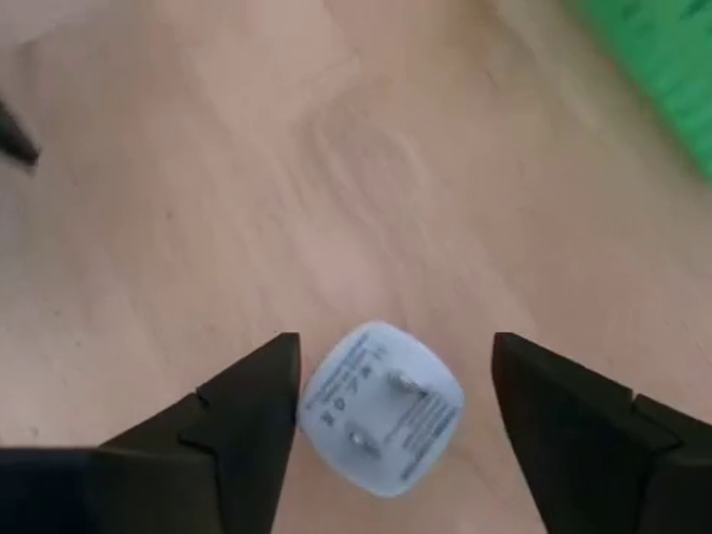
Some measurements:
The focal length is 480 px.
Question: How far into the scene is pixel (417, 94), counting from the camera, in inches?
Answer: 5.8 inches

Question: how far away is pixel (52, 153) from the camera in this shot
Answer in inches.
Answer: 5.6 inches

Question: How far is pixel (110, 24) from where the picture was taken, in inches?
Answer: 5.9 inches

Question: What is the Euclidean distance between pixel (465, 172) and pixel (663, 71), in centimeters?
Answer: 6.0 centimeters

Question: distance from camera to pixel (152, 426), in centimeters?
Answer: 6.3 centimeters

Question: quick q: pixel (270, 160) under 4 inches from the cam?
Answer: Nope

